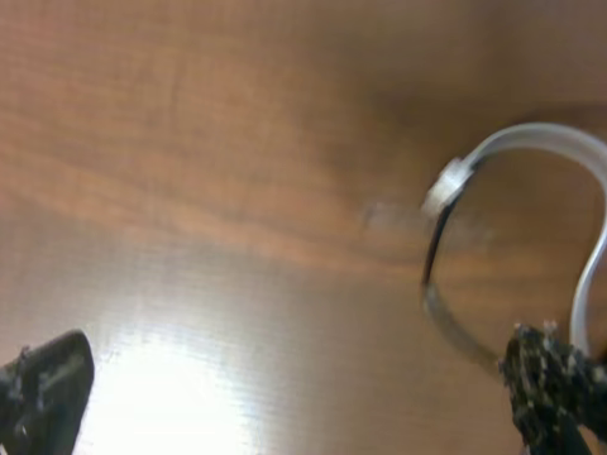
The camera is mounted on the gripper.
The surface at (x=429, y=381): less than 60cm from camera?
Yes.

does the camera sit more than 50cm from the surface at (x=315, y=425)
No.

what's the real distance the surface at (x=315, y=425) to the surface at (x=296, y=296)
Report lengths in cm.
8.1cm.

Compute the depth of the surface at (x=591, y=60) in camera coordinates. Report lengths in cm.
25.7cm.

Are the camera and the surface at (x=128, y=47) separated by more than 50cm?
No.

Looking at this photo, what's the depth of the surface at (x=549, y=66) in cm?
25.7cm.

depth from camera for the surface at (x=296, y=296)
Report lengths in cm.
25.4cm.

